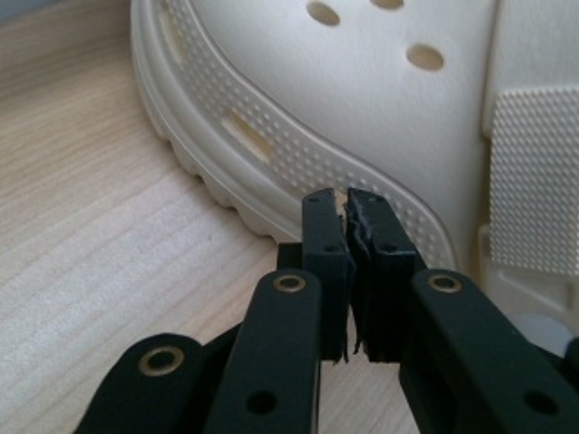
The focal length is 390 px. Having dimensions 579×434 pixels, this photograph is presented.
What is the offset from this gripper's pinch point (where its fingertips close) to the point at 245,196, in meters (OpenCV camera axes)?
(-0.027, -0.009, 0.012)

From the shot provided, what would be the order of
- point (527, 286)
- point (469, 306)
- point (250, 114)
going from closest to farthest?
1. point (469, 306)
2. point (527, 286)
3. point (250, 114)

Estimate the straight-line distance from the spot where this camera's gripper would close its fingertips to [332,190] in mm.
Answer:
12

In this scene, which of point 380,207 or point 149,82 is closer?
point 380,207

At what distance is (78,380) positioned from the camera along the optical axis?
11.2 cm

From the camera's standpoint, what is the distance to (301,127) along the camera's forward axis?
0.330 ft

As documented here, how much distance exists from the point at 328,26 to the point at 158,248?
0.277 ft

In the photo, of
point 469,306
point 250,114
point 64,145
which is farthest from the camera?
point 64,145

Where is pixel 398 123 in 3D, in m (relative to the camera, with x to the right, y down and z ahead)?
(0.025, -0.022, 0.090)

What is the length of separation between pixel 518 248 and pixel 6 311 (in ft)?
0.44

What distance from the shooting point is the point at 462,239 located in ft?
0.31

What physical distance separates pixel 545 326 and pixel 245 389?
0.07 meters

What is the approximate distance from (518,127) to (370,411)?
0.331 ft

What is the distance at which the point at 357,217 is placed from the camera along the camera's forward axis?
87 millimetres

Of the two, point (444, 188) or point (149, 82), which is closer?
point (444, 188)

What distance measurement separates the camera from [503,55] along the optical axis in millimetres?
76

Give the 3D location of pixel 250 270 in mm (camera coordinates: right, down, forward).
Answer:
(-13, 18, 135)

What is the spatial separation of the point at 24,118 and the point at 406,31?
0.12 metres

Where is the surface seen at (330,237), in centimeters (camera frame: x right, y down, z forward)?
(0.8, 0.4, 7.7)

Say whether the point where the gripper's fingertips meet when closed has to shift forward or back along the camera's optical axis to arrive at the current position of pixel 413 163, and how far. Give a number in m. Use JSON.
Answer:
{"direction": "back", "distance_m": 0.020}

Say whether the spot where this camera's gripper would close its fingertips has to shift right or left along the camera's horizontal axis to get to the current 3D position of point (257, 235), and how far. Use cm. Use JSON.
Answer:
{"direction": "left", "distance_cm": 2.5}

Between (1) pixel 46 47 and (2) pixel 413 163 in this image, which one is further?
(1) pixel 46 47

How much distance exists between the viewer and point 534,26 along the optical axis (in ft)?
0.24

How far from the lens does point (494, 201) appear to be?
0.08 metres

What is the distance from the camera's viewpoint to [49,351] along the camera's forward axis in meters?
0.11

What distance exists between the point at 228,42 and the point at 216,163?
3.6cm

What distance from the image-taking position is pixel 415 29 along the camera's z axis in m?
0.09
